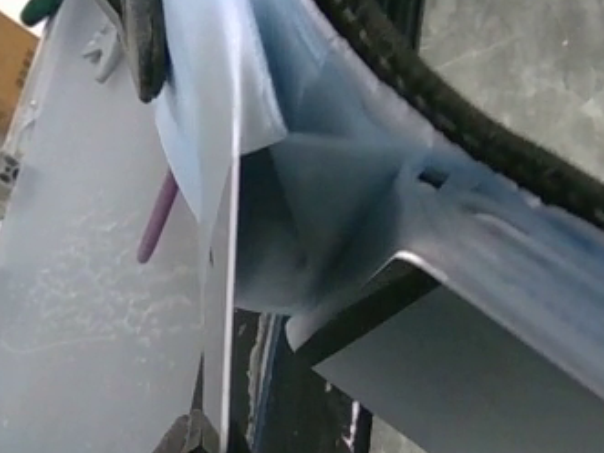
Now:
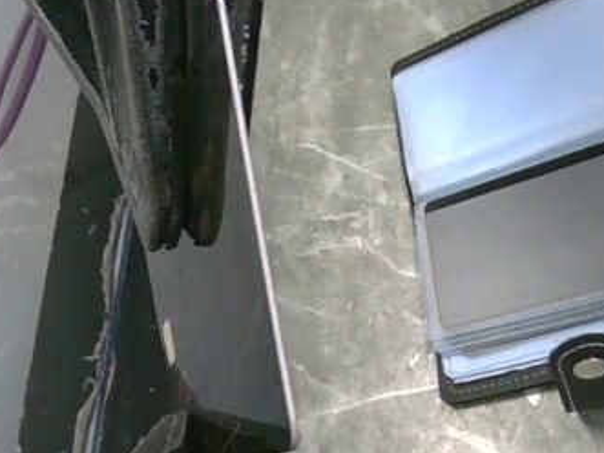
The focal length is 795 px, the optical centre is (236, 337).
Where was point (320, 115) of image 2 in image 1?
hidden
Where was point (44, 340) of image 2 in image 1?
hidden
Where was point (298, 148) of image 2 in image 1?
hidden
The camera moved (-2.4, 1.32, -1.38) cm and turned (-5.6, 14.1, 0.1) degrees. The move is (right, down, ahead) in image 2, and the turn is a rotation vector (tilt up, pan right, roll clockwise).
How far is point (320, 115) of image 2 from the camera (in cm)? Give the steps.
Match in image 1: hidden, so can't triangulate
Depth by eye ≈ 36.7 cm
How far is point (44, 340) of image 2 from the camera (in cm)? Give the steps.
Match in image 1: hidden, so can't triangulate
Depth by eye ≈ 42.2 cm
